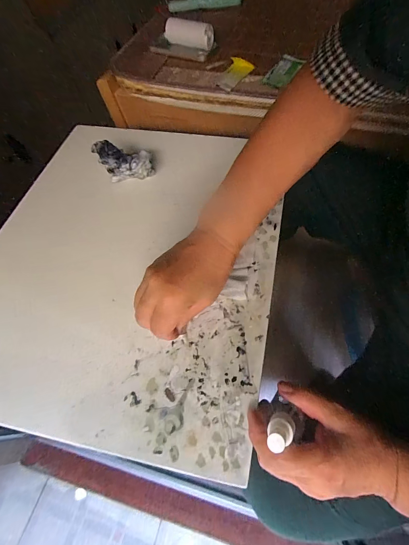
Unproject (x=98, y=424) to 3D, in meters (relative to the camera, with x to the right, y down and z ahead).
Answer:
(-0.099, 0.143, 0.300)

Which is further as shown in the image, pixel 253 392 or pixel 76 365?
pixel 76 365

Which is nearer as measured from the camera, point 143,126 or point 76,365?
point 76,365

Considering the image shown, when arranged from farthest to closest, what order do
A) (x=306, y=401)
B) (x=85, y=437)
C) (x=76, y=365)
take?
(x=76, y=365) > (x=85, y=437) > (x=306, y=401)

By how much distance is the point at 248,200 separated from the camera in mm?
262

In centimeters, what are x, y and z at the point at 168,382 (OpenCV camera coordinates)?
(-3.4, 11.0, 30.5)

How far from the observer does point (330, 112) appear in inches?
8.81

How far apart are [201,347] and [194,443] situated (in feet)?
0.278

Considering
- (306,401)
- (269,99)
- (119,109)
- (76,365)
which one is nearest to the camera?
(306,401)

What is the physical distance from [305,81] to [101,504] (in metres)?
0.902

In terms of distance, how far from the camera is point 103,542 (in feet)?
2.363

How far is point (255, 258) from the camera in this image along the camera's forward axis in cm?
34.8

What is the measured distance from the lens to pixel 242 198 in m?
0.263

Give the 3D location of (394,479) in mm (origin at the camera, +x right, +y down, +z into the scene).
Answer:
(159, 169, 234)

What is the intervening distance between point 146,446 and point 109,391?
0.064 meters

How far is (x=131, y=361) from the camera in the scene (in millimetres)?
322

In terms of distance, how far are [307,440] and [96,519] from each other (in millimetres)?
694

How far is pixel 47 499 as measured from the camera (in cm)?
73.9

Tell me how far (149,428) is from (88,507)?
591 millimetres

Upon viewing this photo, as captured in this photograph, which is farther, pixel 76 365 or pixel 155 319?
pixel 76 365

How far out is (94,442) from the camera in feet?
0.964

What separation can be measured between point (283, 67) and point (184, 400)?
587 mm

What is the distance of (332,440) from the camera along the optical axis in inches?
9.69
